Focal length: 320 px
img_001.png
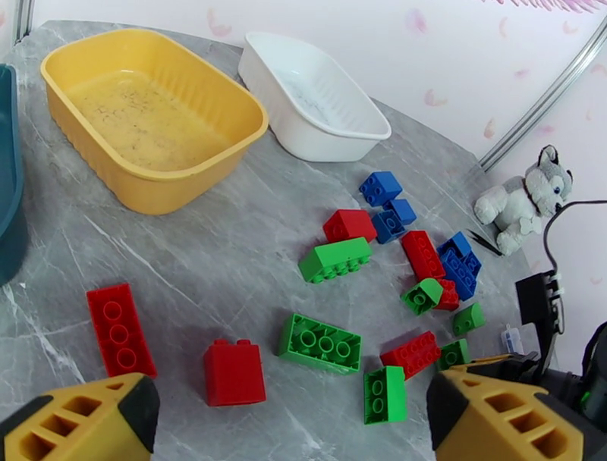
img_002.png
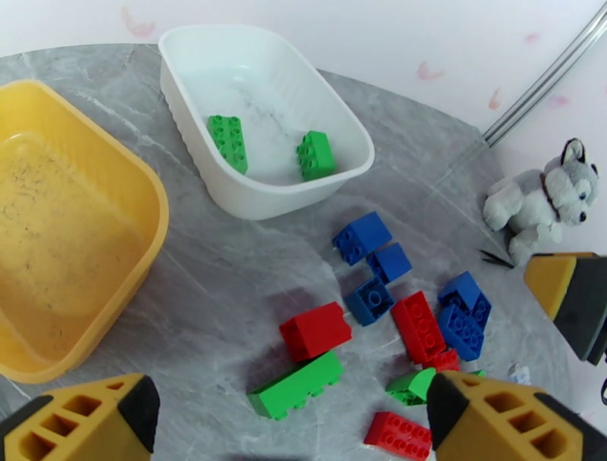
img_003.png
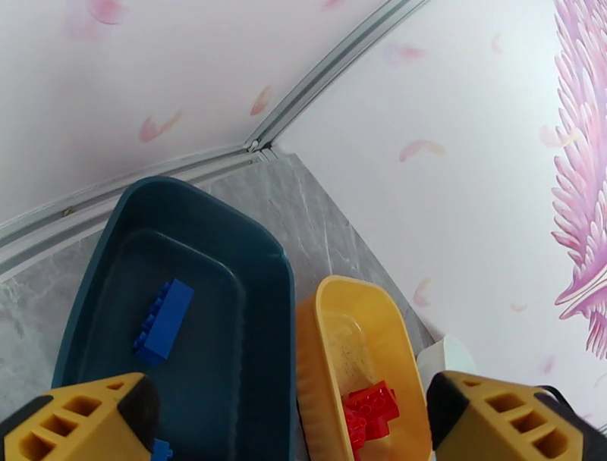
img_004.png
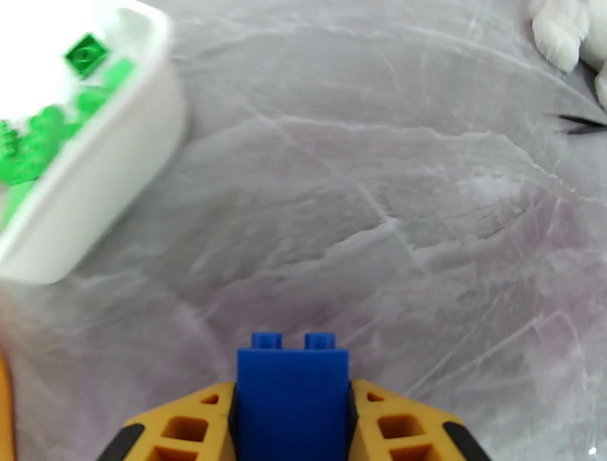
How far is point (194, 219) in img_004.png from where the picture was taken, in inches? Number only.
5.7
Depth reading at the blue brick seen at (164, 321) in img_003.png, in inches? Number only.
8.3
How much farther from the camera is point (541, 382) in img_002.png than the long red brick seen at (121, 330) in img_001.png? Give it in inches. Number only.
6.9
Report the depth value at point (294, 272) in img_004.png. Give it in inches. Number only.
5.3
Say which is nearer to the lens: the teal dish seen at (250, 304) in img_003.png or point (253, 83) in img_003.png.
teal dish seen at (250, 304) in img_003.png
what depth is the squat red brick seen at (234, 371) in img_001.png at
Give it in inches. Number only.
7.2
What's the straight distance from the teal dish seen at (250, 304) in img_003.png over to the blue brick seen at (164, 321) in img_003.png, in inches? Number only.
4.2
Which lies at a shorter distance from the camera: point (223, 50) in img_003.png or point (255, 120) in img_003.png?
point (223, 50) in img_003.png
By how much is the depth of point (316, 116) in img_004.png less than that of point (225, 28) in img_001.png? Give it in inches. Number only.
11.7
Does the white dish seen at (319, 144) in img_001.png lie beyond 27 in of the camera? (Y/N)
N.
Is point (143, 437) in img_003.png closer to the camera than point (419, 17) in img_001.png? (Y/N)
Y.
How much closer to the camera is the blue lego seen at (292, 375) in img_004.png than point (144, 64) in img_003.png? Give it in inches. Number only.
5.3
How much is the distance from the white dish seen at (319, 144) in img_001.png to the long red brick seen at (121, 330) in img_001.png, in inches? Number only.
10.9
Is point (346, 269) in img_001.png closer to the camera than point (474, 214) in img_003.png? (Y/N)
Y.
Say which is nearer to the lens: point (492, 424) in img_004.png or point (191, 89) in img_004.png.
point (492, 424) in img_004.png
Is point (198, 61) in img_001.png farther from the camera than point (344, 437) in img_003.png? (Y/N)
Y.
